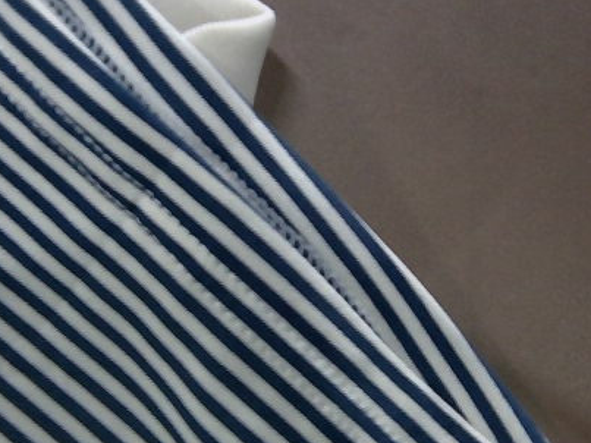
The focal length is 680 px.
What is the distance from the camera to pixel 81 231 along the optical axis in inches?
5.87

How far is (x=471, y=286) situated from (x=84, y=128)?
0.308ft

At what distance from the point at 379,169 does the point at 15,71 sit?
0.282ft

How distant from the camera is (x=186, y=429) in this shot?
14.1 cm

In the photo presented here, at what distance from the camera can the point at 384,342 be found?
14.4 centimetres

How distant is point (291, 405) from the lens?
0.139m

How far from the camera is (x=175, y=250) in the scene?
0.478 feet

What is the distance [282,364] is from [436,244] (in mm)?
45

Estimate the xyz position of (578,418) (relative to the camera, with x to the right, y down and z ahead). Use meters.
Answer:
(0.063, 0.044, 0.149)

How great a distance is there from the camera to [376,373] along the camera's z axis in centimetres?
14.0

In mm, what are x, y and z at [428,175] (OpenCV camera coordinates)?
(31, -11, 158)

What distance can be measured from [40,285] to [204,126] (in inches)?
1.99

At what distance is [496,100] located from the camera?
0.529 ft

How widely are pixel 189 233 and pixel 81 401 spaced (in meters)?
0.043

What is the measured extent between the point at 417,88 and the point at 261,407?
81 mm

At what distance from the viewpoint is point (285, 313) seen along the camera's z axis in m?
0.142

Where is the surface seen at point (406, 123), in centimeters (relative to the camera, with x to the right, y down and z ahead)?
(2.6, -2.3, 16.0)

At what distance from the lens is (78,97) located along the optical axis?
153 mm
